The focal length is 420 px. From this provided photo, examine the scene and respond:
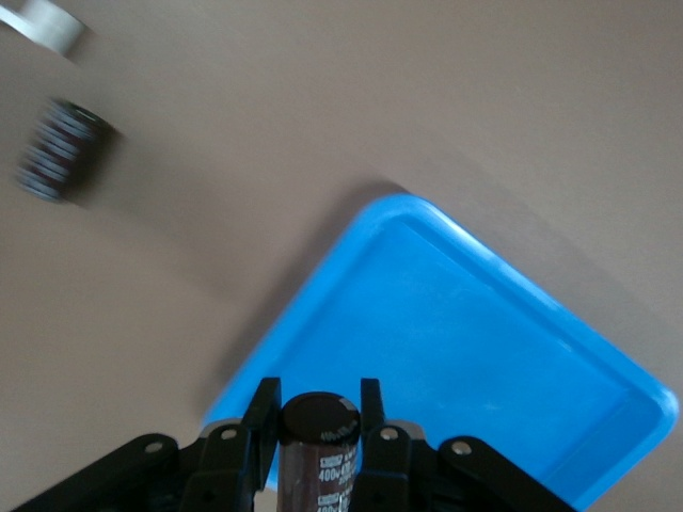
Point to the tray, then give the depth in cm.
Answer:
[459,341], 34.2 cm

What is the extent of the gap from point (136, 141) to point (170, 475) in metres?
0.248

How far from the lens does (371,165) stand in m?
0.299

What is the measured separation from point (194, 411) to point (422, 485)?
11.68 inches

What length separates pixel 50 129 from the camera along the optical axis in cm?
25.6

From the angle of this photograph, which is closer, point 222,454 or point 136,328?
point 222,454

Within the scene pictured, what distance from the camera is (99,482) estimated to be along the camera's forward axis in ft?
0.312

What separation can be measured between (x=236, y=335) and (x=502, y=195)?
9.22 inches

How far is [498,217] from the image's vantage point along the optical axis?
315mm

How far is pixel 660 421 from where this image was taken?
1.109 feet

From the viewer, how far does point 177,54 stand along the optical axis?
27.1cm

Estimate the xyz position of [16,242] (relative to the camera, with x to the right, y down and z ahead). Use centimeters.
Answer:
(-24.2, -1.3, 30.2)

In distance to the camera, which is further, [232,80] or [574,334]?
[574,334]

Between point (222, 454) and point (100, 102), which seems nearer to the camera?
point (222, 454)

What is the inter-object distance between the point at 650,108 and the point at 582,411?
0.845 feet

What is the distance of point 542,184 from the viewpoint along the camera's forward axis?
1.016 ft

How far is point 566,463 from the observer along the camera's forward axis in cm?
38.4

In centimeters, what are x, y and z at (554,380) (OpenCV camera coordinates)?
(18.3, 10.5, 35.9)

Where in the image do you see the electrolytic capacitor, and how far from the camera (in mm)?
(318, 453), 130 mm
